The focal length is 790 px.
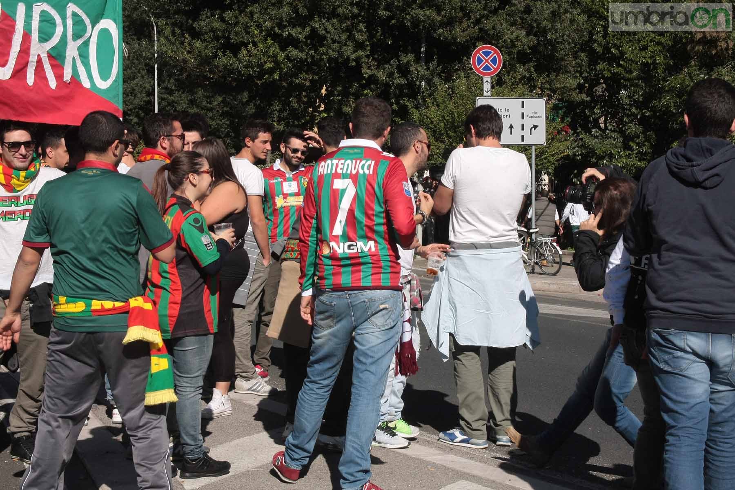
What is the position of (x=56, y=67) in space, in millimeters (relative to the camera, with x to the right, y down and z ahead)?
(-2074, -1179, 5270)

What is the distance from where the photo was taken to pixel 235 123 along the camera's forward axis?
95.2ft

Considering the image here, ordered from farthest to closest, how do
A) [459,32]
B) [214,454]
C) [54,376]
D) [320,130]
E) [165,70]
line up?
[165,70], [459,32], [320,130], [214,454], [54,376]

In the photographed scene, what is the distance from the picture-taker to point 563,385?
6.59m

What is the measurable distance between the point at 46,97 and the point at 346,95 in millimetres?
20809

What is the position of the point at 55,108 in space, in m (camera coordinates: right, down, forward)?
(-2.08, -0.91, 5.27)

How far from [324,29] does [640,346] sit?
21540 millimetres

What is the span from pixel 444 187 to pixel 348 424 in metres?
1.71

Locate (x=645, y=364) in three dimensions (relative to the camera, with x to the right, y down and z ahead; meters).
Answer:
(1.26, 0.54, 3.58)

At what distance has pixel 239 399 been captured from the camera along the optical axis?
5824 mm

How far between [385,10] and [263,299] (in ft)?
59.8

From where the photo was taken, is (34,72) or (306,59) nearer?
(34,72)

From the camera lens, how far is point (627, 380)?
417cm

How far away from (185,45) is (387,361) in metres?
24.5

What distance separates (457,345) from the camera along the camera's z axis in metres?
5.01

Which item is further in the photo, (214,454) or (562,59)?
(562,59)

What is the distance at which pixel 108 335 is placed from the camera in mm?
3455

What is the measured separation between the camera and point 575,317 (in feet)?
33.9

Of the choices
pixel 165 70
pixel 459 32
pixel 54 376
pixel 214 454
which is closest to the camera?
pixel 54 376

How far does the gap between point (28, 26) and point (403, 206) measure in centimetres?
298

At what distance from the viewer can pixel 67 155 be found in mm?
5379

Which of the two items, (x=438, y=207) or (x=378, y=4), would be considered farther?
(x=378, y=4)

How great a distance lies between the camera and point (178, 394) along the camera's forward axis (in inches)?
163
